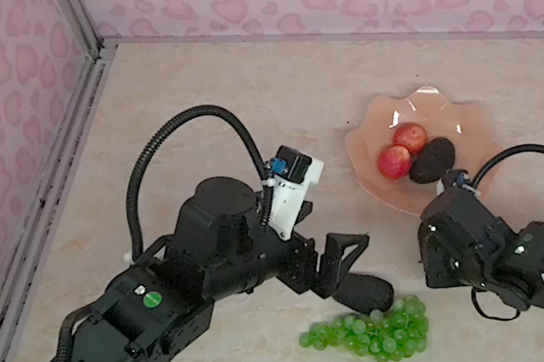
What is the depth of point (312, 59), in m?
1.20
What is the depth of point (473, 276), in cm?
70.6
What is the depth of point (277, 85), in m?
1.17
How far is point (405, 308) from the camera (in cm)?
82.8
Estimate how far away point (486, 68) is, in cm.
118.8
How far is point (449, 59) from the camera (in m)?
1.20
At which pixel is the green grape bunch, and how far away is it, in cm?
(398, 330), 81.9 cm
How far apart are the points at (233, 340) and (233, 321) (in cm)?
2.9
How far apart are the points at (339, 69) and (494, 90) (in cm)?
29.5
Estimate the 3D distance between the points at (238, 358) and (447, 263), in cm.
32.4
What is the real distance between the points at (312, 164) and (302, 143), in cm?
42.4
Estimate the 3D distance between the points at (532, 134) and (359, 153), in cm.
31.2
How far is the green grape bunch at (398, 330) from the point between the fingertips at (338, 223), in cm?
19.0
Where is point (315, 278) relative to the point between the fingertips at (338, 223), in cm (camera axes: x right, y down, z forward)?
-2.3, 4.1, -8.2
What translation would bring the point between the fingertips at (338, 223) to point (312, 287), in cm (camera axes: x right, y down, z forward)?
-2.5, 5.2, -7.8
